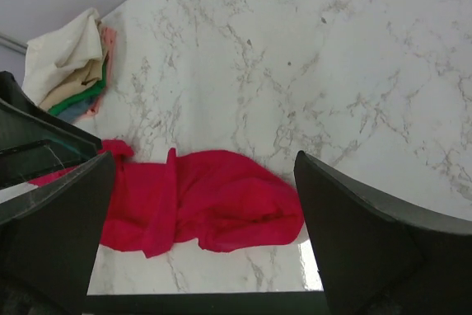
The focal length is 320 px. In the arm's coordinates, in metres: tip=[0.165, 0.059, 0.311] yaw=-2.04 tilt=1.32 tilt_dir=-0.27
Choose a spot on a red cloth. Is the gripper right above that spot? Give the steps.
Red cloth: pixel (214, 197)
Going straight down, the gripper lands at: (364, 212)
Error right in the image: about -0.189 m
Error up in the image: about 0.032 m
Image right, in the arm's axes = (cos(yaw), sin(yaw)) = (cos(-2.04), sin(-2.04)) = (-0.452, -0.892)
Image up, in the arm's axes = (-sin(yaw), cos(yaw)) = (0.892, -0.452)
Move = error right * image right + error up * image up = -0.189 * (-0.452, -0.892) + 0.032 * (0.892, -0.452) = (0.114, 0.154) m
Goal = tip + move = (0.165, 0.059) + (0.114, 0.154) = (0.279, 0.213) m
Length of the move = sqrt(0.114^2 + 0.154^2) = 0.192 m
Lined up (within 0.02 m)? 0.192 >= 0.02, so no
